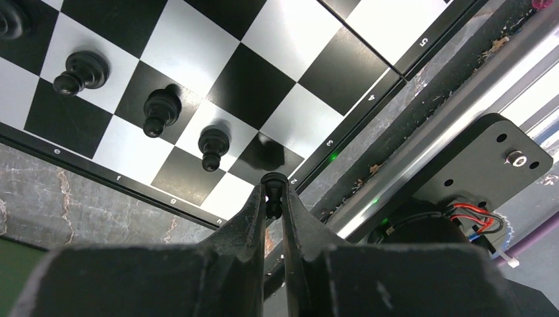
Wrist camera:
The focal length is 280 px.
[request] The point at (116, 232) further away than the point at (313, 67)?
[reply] Yes
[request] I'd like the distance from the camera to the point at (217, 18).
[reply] 0.116 m
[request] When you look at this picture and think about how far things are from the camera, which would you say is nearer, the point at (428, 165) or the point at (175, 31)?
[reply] The point at (175, 31)
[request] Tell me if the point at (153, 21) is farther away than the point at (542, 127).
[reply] No
